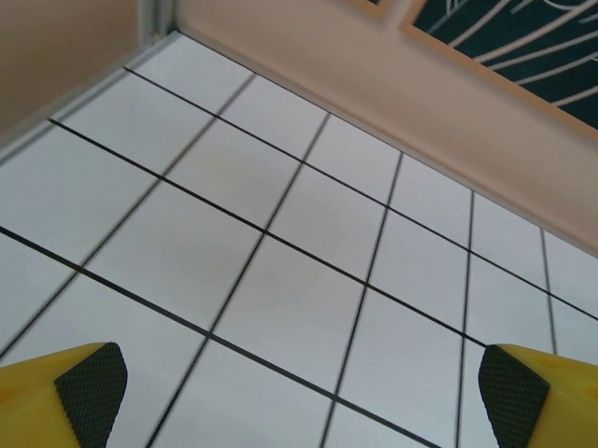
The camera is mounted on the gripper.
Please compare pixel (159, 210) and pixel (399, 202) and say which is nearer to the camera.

pixel (159, 210)

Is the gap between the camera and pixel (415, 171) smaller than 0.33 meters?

no

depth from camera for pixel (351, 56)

0.423 meters

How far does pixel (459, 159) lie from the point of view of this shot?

0.463 meters

